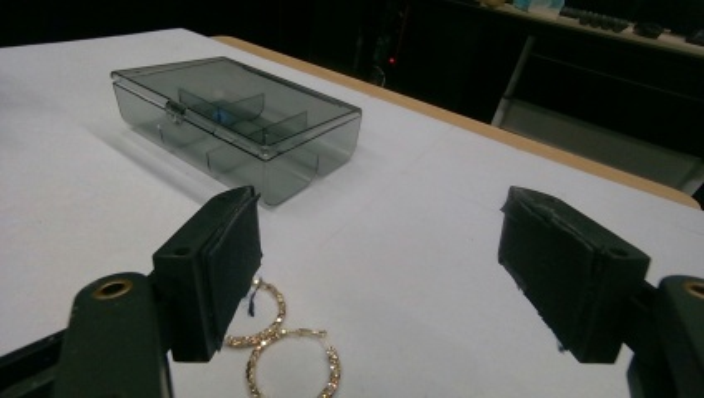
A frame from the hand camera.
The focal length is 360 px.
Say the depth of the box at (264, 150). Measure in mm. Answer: 239mm
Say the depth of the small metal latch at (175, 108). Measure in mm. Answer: 270mm
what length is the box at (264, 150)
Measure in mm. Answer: 204mm
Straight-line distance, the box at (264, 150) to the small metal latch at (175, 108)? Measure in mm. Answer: 88mm
